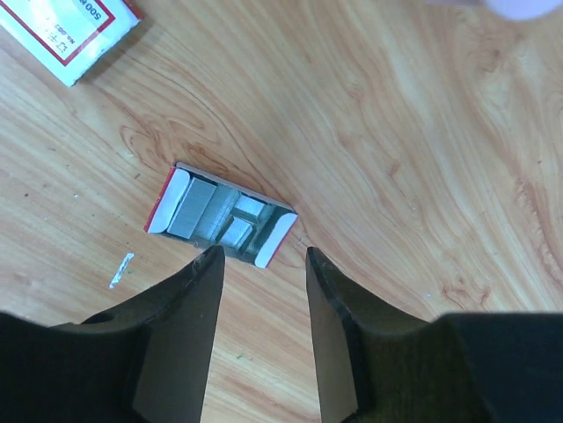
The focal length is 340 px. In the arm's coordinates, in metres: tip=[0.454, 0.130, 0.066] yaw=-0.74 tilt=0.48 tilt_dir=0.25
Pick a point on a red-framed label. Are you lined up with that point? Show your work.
Red-framed label: pixel (59, 31)
Spot straight below the gripper: (246, 212)
Offset right in the image ≈ -0.066 m
Offset up in the image ≈ 0.087 m
Image right, in the arm's axes = (cos(yaw), sin(yaw)) = (cos(-0.74), sin(-0.74)) = (0.738, -0.674)
Image up, in the arm's axes = (-sin(yaw), cos(yaw)) = (0.674, 0.738)
Move = offset right · image right + offset up · image up = -0.066 · (0.738, -0.674) + 0.087 · (0.674, 0.738) = (0.010, 0.109) m
Goal = tip + move = (0.454, 0.130) + (0.010, 0.109) = (0.464, 0.239) m
Length of the move = √(0.010² + 0.109²) = 0.109 m
Lined up (within 0.02 m)? 0.109 ≥ 0.02, so no
